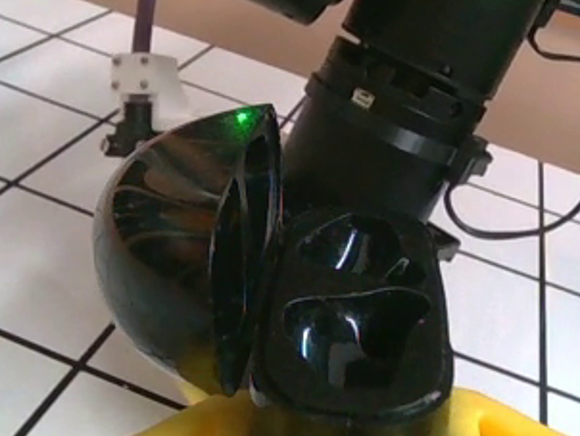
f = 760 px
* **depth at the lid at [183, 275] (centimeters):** 7.0
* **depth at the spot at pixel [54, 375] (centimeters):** 31.7
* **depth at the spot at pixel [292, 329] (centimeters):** 7.8
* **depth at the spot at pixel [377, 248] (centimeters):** 9.2
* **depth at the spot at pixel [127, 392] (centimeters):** 31.8
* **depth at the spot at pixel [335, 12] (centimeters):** 68.6
